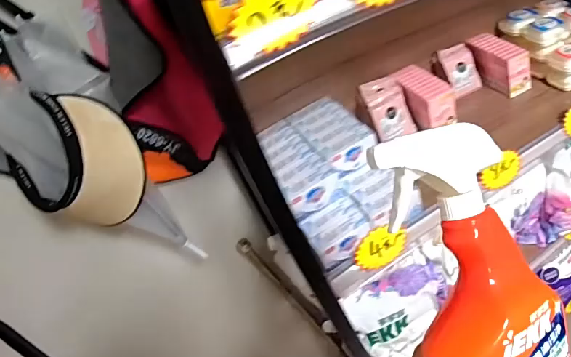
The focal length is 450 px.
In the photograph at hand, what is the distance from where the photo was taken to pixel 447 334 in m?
0.286

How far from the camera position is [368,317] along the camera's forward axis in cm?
87.8

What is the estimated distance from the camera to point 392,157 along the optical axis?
27.6 cm

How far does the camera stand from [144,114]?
0.798 metres

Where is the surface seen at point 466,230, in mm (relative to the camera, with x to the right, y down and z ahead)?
(126, 35, 290)

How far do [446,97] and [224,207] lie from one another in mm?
544

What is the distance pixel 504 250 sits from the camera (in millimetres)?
285

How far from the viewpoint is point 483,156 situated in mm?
286

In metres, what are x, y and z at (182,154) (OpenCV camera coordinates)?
(-0.203, -0.050, 0.850)

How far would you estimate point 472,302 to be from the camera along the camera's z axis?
0.282 meters

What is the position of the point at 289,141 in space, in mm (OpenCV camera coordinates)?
(5, -67, 824)

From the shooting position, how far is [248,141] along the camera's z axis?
51.4 cm

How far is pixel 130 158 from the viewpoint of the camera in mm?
657
